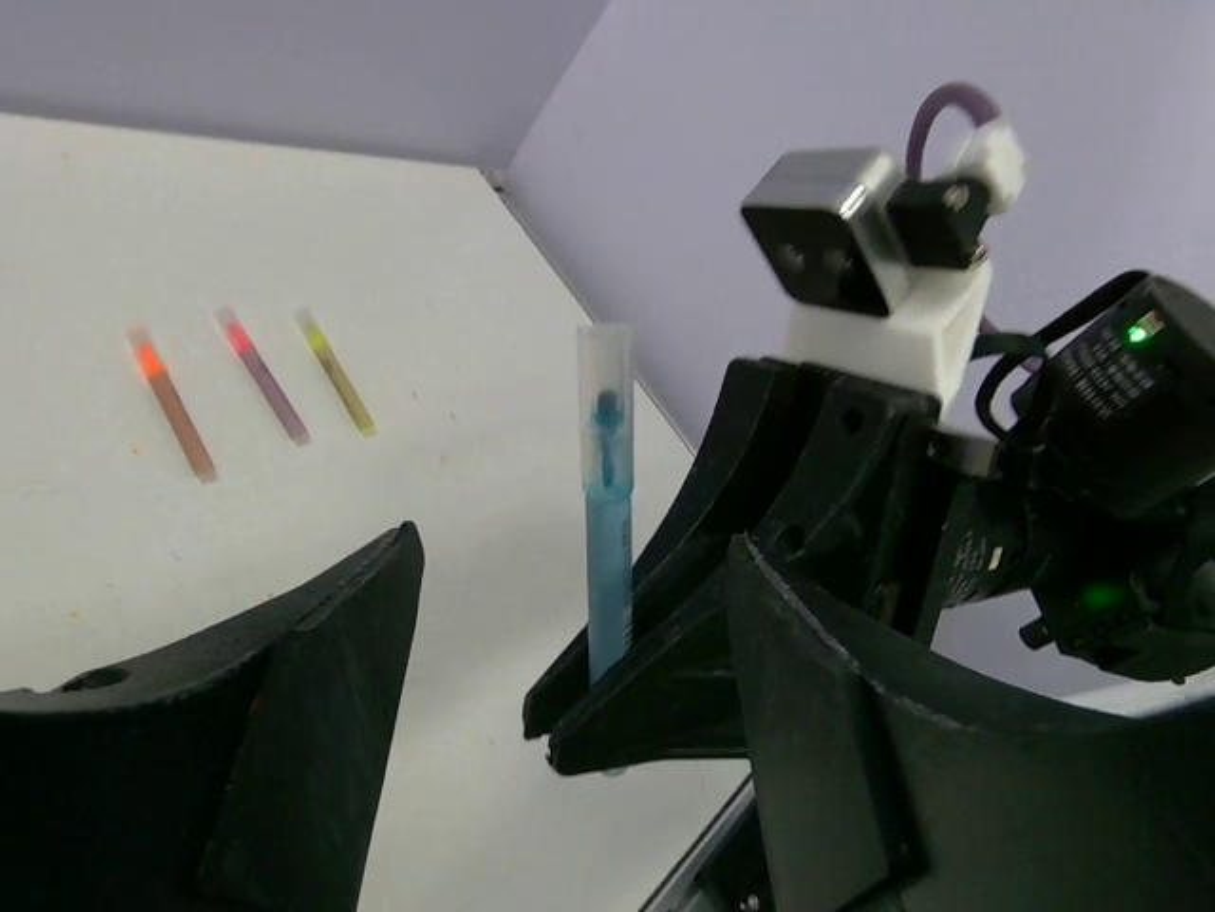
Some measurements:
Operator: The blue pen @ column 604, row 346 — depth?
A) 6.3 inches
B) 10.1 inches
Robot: A) 6.3 inches
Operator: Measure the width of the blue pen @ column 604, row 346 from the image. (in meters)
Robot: 0.011 meters
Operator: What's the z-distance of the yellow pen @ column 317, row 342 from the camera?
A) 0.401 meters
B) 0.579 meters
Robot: B) 0.579 meters
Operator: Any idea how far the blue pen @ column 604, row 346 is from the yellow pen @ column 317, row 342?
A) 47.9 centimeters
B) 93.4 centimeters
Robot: A) 47.9 centimeters
